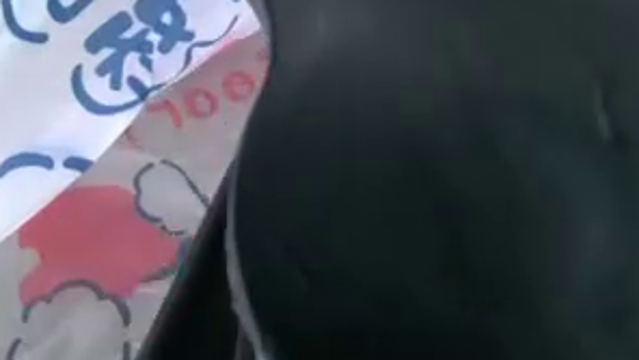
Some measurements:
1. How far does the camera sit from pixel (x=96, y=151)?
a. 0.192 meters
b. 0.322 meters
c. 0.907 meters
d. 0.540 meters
a
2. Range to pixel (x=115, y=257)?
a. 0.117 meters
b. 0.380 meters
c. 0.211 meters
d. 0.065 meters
c
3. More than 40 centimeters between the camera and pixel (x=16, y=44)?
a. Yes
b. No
b
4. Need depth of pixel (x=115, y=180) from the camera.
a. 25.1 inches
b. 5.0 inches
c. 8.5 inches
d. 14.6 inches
c
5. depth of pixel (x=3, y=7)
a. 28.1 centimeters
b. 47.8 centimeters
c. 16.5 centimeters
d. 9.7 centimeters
c
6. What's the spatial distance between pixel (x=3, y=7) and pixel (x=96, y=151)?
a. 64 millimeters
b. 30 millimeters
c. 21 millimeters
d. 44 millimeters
d
